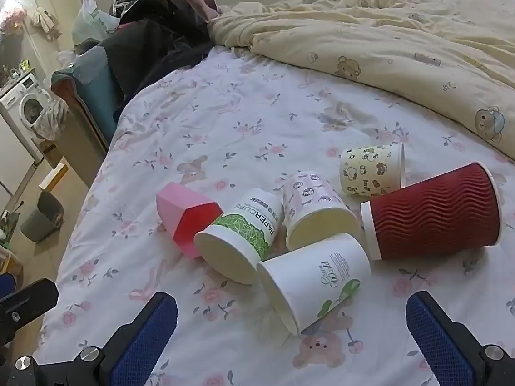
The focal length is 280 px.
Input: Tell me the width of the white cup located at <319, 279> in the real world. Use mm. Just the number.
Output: 56
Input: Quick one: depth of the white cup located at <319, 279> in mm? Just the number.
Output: 208
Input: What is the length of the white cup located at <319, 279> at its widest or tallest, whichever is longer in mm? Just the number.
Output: 95
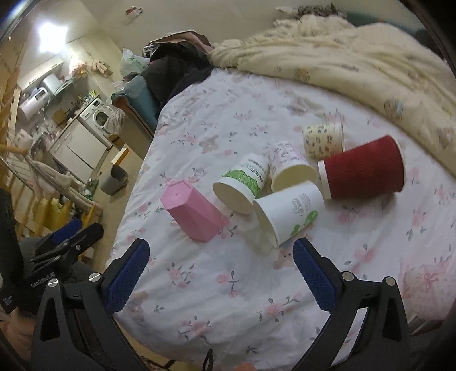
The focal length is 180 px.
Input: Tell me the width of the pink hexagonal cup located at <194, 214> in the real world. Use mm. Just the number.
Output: 55
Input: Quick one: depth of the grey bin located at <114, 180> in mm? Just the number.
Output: 1339
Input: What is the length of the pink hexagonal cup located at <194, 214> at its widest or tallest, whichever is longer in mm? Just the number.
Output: 108
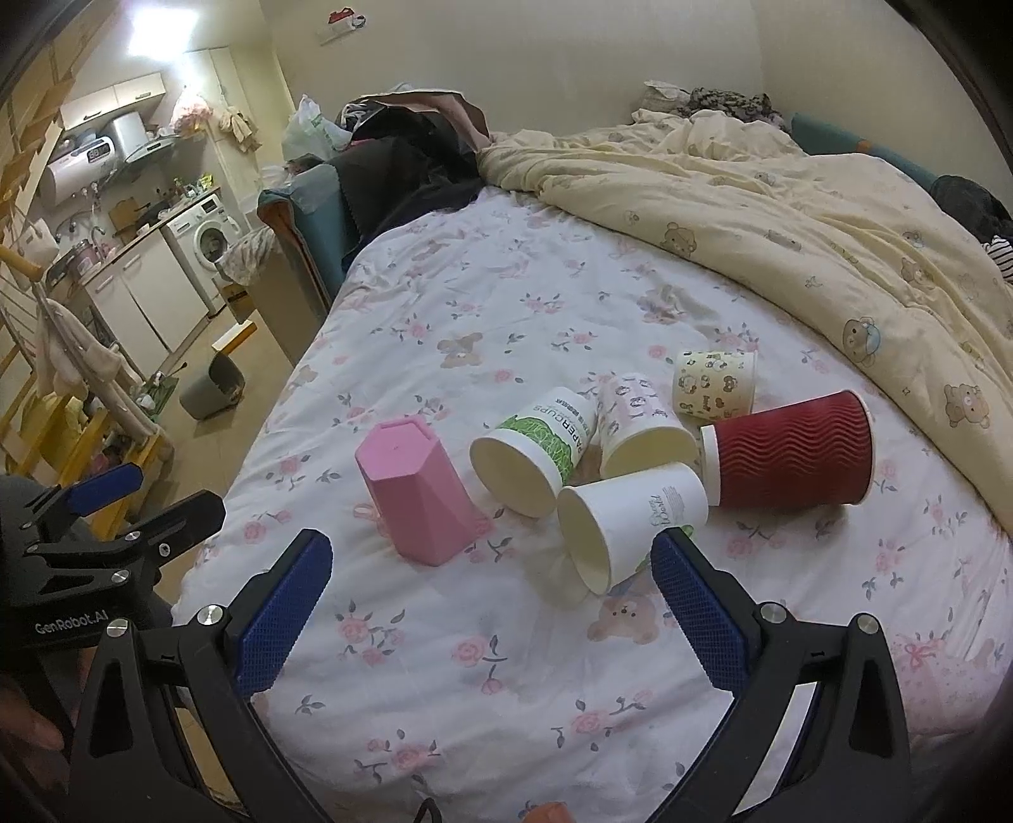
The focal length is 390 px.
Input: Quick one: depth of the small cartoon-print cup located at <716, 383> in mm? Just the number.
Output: 269
